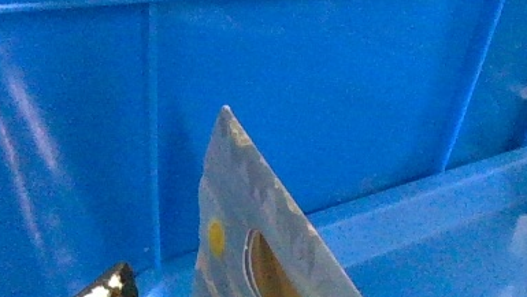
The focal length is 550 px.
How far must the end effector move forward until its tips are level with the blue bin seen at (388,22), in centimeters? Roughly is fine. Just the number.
19
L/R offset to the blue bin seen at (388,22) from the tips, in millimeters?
26 to the right
